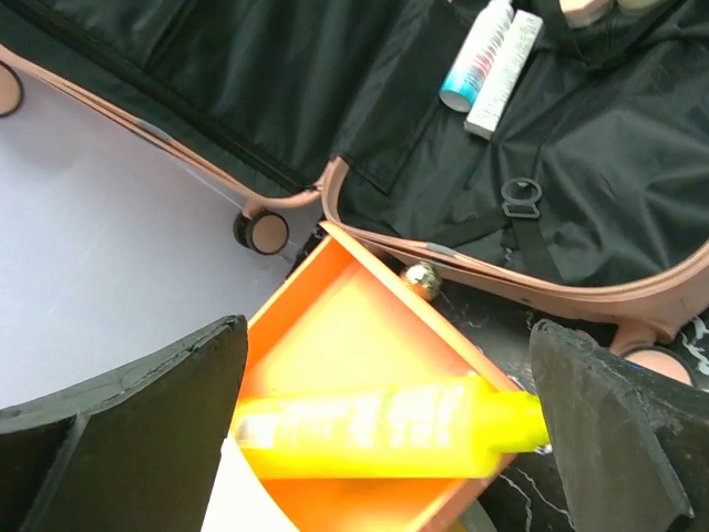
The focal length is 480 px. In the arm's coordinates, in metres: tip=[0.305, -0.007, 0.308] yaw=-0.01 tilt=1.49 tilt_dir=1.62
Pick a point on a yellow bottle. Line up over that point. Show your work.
Yellow bottle: at (433, 429)
Going straight down, the gripper lands at: (479, 392)
Error right in the image: about -0.021 m
Error up in the image: about -0.012 m
Image right, in the arm's axes = (cos(yaw), sin(yaw)) = (cos(-0.01), sin(-0.01)) = (1.000, -0.010)
Image up, in the arm's axes = (-sin(yaw), cos(yaw)) = (0.010, 1.000)
Move = error right * image right + error up * image up = -0.021 * (1.000, -0.010) + (-0.012) * (0.010, 1.000) = (-0.021, -0.012) m
New position = tip + move = (0.305, -0.007) + (-0.021, -0.012) = (0.284, -0.019) m
Length of the move = sqrt((-0.021)^2 + (-0.012)^2) = 0.024 m
Already lined up (within 0.02 m)? 0.024 >= 0.02, so no
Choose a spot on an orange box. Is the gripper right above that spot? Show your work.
Orange box: at (346, 331)
Going straight down, the gripper lands at: (479, 392)
Error right in the image: about -0.107 m
Error up in the image: about 0.075 m
Image right, in the arm's axes = (cos(yaw), sin(yaw)) = (cos(-0.01), sin(-0.01)) = (1.000, -0.010)
Image up, in the arm's axes = (-sin(yaw), cos(yaw)) = (0.010, 1.000)
Move = error right * image right + error up * image up = -0.107 * (1.000, -0.010) + 0.075 * (0.010, 1.000) = (-0.106, 0.076) m
New position = tip + move = (0.305, -0.007) + (-0.106, 0.076) = (0.199, 0.069) m
Length of the move = sqrt((-0.106)^2 + 0.076^2) = 0.130 m
Lined up (within 0.02 m)? 0.130 >= 0.02, so no
